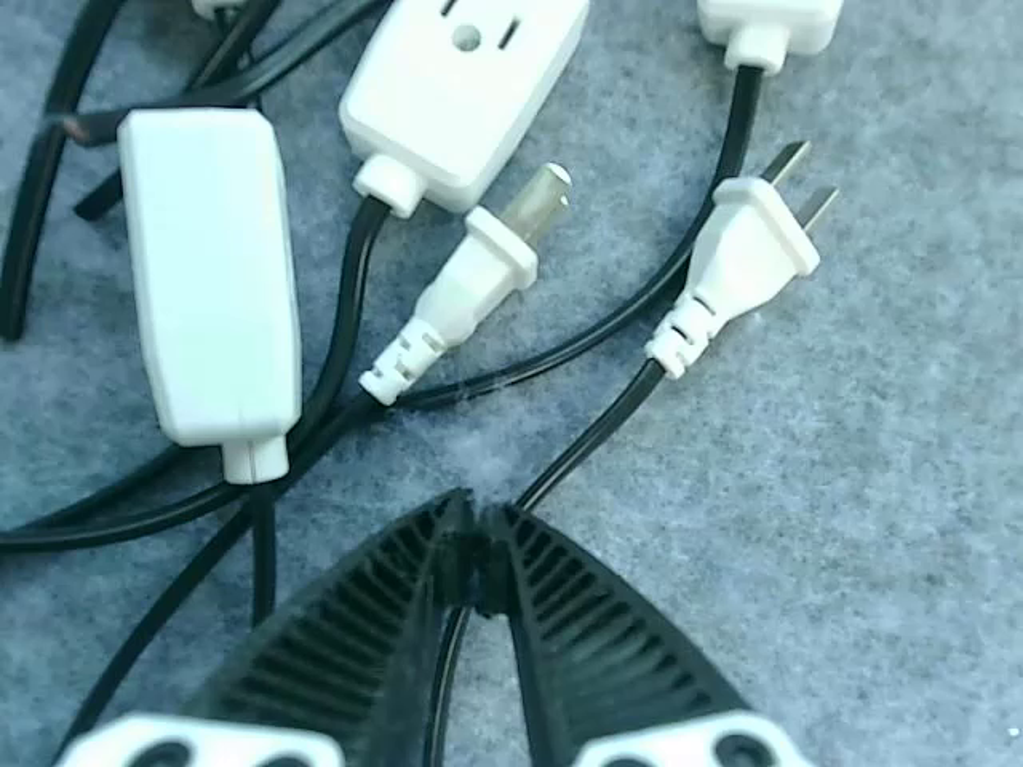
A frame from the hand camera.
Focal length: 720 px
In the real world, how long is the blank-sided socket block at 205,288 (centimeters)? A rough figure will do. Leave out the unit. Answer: 6
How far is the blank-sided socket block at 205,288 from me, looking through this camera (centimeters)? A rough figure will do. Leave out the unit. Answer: 11
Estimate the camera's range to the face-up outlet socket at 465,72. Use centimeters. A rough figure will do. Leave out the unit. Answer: 13
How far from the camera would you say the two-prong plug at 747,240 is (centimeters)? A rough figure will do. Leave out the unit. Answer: 14
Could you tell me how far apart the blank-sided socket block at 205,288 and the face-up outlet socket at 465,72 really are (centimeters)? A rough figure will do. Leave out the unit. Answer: 6
